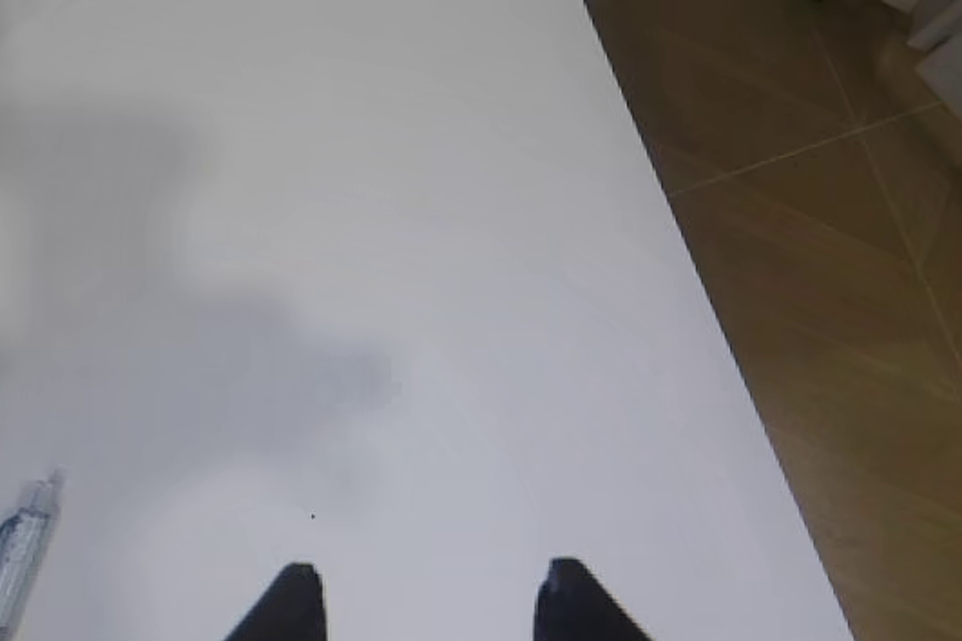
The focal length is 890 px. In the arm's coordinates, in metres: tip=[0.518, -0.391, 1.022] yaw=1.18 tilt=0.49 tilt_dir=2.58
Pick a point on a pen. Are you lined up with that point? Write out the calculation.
Pen: at (22, 535)
Spot straight below the gripper: (362, 497)
Offset right in the picture ≈ -0.125 m
Offset up in the picture ≈ -0.010 m
Picture right, in the arm's axes = (cos(yaw), sin(yaw)) = (cos(1.18), sin(1.18)) = (0.381, 0.925)
Picture up, in the arm's axes = (-sin(yaw), cos(yaw)) = (-0.925, 0.381)
Move = offset right × picture right + offset up × picture up = -0.125 × (0.381, 0.925) + (-0.010) × (-0.925, 0.381) = (-0.038, -0.119) m
Goal = tip + move = (0.518, -0.391) + (-0.038, -0.119) = (0.480, -0.510) m
Distance to move = √((-0.038)² + (-0.119)²) = 0.125 m
Lined up (within 0.02 m)? 0.125 ≥ 0.02, so no
